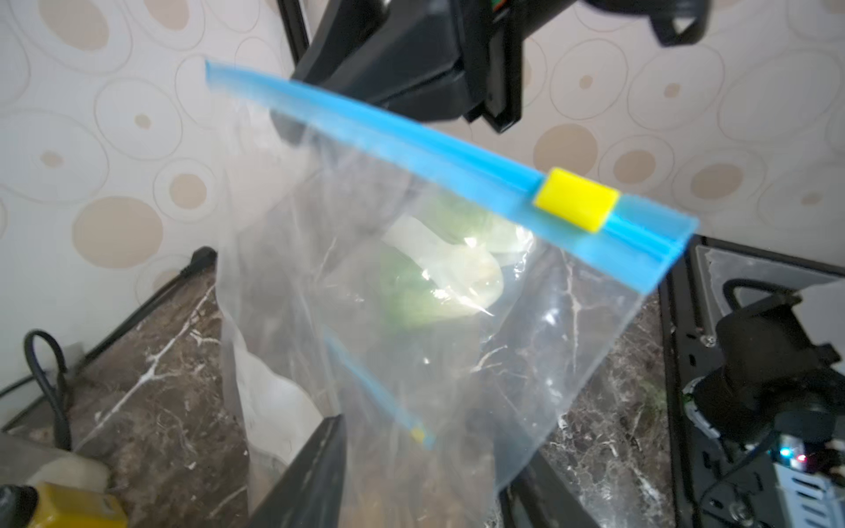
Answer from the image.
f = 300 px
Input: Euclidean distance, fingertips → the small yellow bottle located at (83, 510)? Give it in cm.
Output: The fingertips are 37 centimeters from the small yellow bottle located at (83, 510).
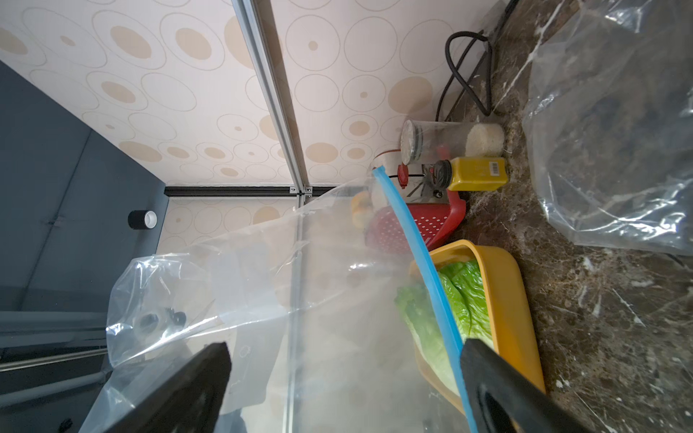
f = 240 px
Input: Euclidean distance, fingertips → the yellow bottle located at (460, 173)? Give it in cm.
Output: The fingertips are 35 centimeters from the yellow bottle located at (460, 173).
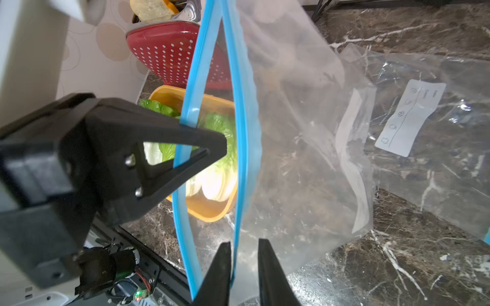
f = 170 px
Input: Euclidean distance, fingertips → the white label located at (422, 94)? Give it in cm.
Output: The fingertips are 44 centimeters from the white label located at (422, 94).
